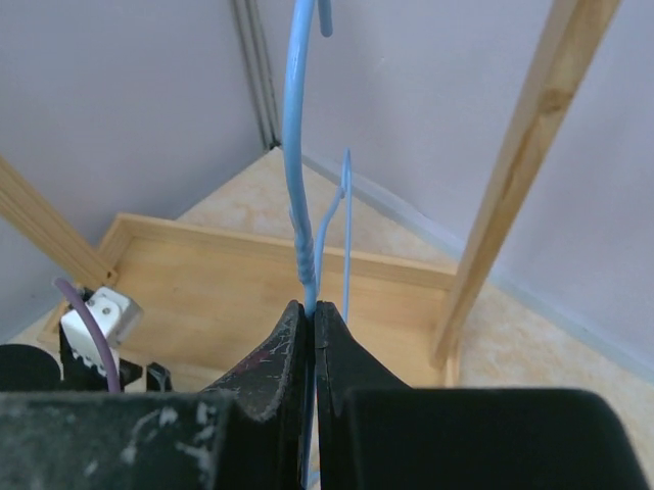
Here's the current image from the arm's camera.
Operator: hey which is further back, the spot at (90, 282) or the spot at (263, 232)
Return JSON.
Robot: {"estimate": "spot at (263, 232)"}
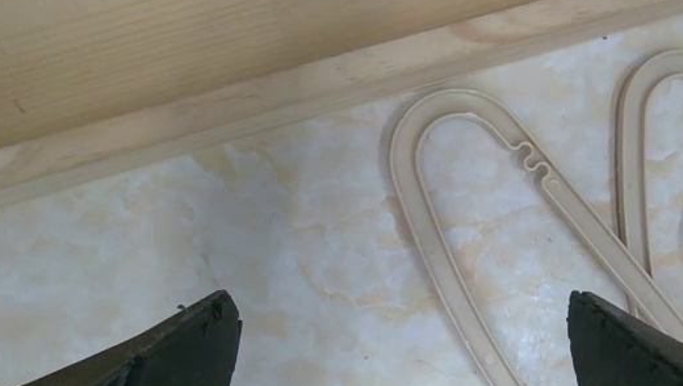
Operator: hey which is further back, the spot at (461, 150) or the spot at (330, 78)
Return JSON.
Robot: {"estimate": "spot at (461, 150)"}
